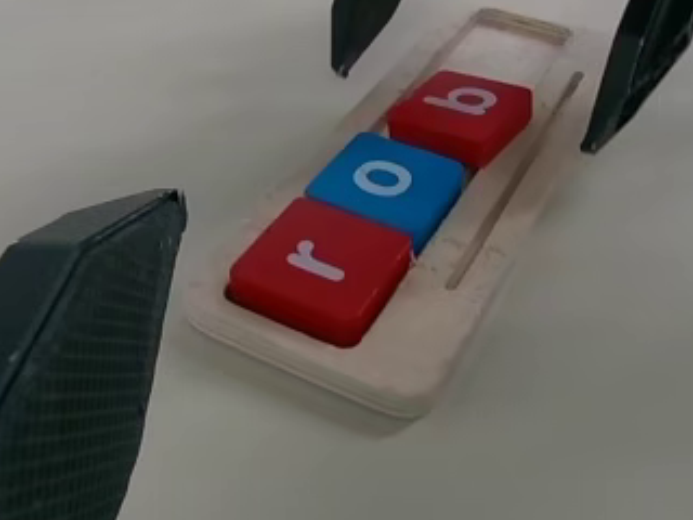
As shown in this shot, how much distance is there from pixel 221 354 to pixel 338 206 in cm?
4.1

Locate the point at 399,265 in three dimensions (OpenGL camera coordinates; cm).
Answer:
(1.1, -0.1, -18.0)

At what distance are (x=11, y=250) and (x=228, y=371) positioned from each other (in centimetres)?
10.0

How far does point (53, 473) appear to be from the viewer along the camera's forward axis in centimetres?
7.0

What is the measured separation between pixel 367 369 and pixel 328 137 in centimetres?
8.1

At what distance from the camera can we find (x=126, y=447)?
0.086 meters

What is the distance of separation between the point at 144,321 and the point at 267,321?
0.085 metres

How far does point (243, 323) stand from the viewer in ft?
0.566

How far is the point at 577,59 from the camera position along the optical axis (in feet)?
0.817

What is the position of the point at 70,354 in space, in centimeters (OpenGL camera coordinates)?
(-2.2, -0.8, -7.2)

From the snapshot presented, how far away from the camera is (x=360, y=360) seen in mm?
164

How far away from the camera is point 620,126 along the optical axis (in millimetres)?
215

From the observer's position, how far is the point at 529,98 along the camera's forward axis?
22.2 cm

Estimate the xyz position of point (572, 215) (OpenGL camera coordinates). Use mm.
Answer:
(57, 11, -213)

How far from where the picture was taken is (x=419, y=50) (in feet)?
0.825

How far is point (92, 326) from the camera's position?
76 mm
